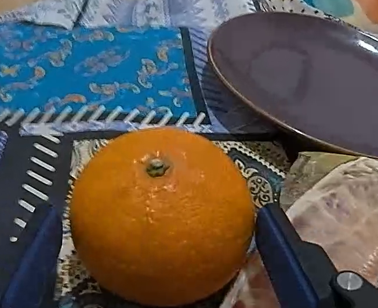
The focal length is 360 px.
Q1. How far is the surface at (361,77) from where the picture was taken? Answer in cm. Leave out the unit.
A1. 26.6

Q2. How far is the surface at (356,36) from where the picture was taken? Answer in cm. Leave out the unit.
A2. 29.8

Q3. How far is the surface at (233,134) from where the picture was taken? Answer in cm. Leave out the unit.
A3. 20.6

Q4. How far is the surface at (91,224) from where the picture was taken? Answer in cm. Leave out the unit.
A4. 10.8

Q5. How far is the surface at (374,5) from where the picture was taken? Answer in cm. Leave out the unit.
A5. 55.7

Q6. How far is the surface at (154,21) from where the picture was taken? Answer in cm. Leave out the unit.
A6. 42.1

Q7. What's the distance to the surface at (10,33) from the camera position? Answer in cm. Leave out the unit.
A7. 33.3

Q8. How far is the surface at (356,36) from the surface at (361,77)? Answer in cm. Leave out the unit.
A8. 5.9

